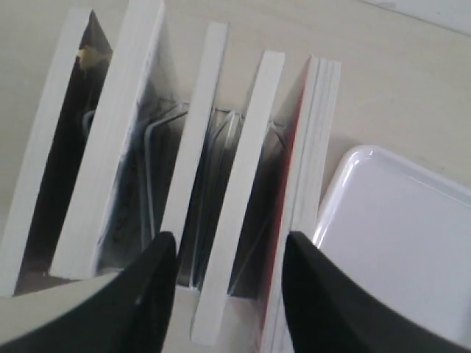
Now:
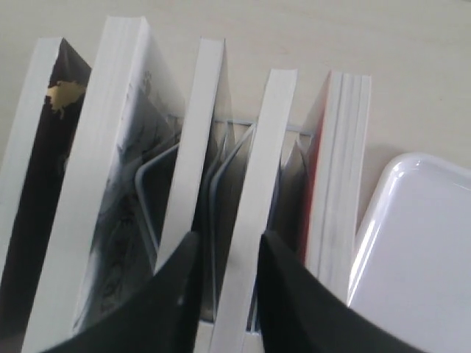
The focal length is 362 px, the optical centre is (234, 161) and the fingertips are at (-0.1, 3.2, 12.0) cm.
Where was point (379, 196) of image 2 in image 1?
[336, 182]
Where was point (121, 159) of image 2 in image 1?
[137, 115]
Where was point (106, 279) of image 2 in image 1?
[118, 214]
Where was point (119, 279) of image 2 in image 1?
[125, 218]
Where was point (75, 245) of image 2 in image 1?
[96, 190]
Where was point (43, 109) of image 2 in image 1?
[74, 67]
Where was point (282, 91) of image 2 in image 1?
[273, 70]
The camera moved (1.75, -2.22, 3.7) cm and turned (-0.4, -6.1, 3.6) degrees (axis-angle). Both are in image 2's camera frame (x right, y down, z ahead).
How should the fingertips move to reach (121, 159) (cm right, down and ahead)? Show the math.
Same point in image 1: (137, 115)
Lens distortion: small
With the camera's turn undone = (137, 115) rotated by (0.4, 6.1, -3.6) degrees = (175, 118)
Disparity in x = 175 − 121 = 54 px
Pixels from centre = 175 − 234 = -59 px
Depth = (focal length × move right − pixels from centre × move ahead) ÷ disparity = (362 × 1.75 − (-59) × 3.7) ÷ 54 = (633.5 − (-218.3)) ÷ 54 = 851.8 ÷ 54 = 15.8 cm
Right of the camera = (x − centre x) × depth ÷ focal length = (121 − 234) × 15.8 ÷ 362 = -4.9 cm
Down from the camera = (y − centre y) × depth ÷ focal length = (159 − 161) × 15.8 ÷ 362 = -0.1 cm
From the fingertips = (right, down, depth) − fingertips = (-4.9, -0.1, 15.8) − (-0.1, 3.2, 12.0) = (-4.8, -3.3, 3.8) cm
Between the fingers? no
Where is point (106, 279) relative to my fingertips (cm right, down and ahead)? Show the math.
Same point in image 1: (118, 214)
Lens distortion: small
With the camera's turn undone = (118, 214) rotated by (0.4, 6.1, -3.6) degrees = (163, 216)
Disparity in y = 216 − 279 = -63 px
Pixels from centre = 216 − 161 = 55 px
Depth = (focal length × move down − pixels from centre × move ahead) ÷ disparity = (362 × (-2.22) − 55 × 3.7) ÷ (-63) = (-803.64 − 203.5) ÷ (-63) = -1007.14 ÷ (-63) = 16.0 cm
Right of the camera = (x − centre x) × depth ÷ focal length = (106 − 234) × 16.0 ÷ 362 = -5.7 cm
Down from the camera = (y − centre y) × depth ÷ focal length = (279 − 161) × 16.0 ÷ 362 = 5.2 cm
From the fingertips = (right, down, depth) − fingertips = (-5.7, 5.2, 16.0) − (-0.1, 3.2, 12.0) = (-5.6, 2.0, 4.0) cm
Between the fingers? no
